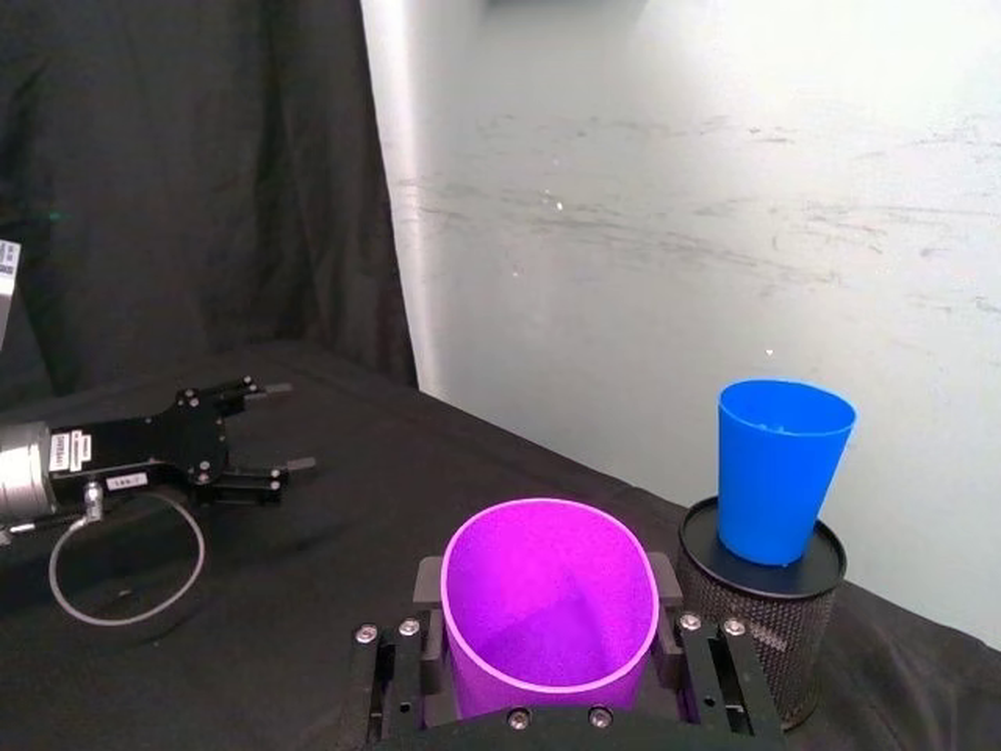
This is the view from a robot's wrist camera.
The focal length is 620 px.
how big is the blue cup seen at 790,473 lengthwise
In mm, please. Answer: 95 millimetres
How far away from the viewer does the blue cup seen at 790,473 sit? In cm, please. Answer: 28.3 centimetres
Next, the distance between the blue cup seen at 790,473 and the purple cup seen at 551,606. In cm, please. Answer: 16.6 centimetres
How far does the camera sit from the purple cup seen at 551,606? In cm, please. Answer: 17.1 centimetres
